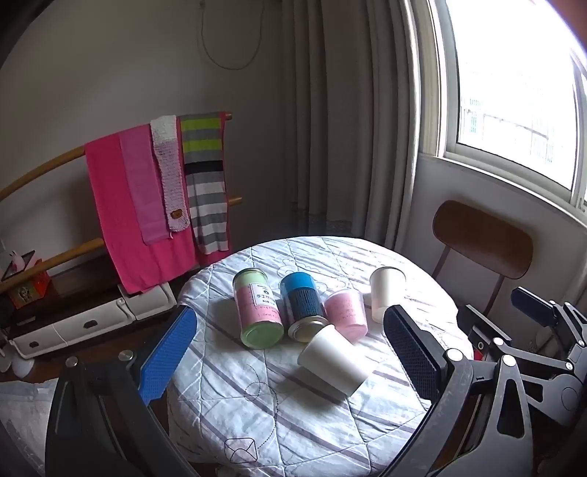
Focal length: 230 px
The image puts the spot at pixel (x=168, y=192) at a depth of nine hundred forty-two millimetres.
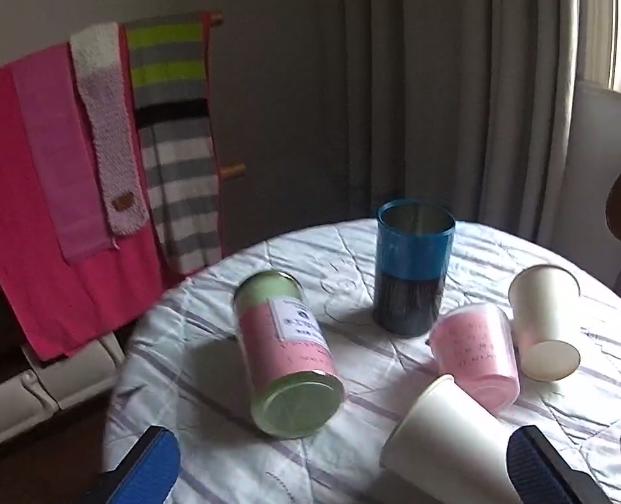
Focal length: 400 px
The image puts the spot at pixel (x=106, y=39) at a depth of eight hundred thirteen millimetres.
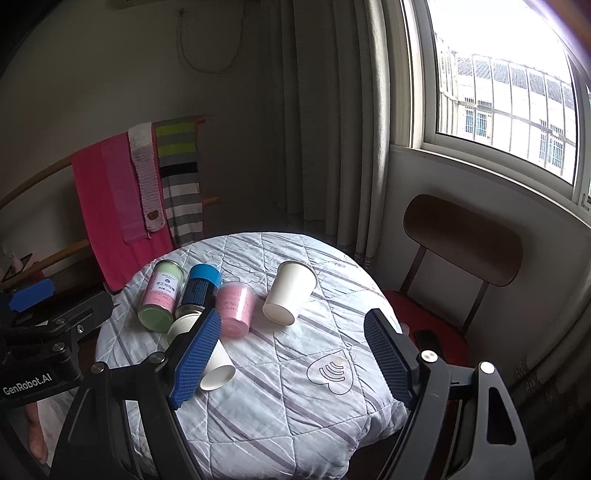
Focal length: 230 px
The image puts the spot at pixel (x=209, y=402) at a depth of two hundred twenty-three millimetres.
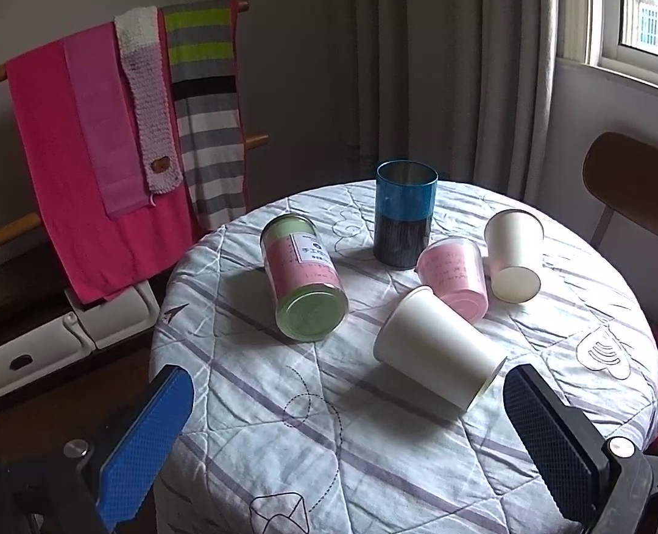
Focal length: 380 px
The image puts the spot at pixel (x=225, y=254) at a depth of four hundred sixty-seven millimetres.
